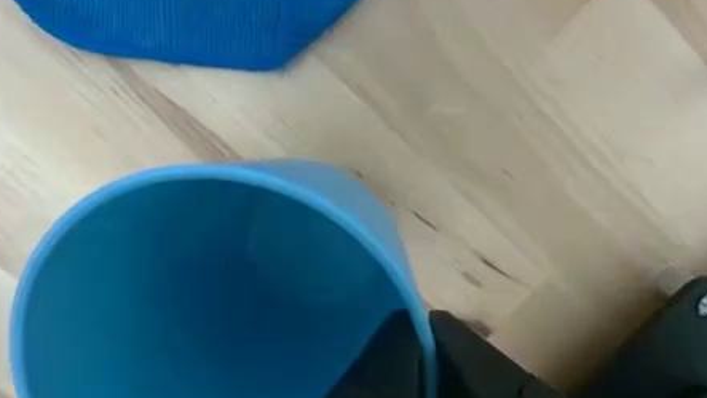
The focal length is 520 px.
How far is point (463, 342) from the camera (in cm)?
9.0
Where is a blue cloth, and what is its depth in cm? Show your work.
Location: (230, 8)
Edges: (24, 10), (345, 10)
Apparent span = 345 - 24 = 321 px
Actual span ≈ 10.4 cm
Depth = focal length · actual span / apparent span = 520 · 10.4 / 321 = 16.8 cm
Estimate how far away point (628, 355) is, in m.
0.18
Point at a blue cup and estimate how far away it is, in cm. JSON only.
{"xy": [216, 280], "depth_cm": 16.2}
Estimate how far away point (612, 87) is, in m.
0.18
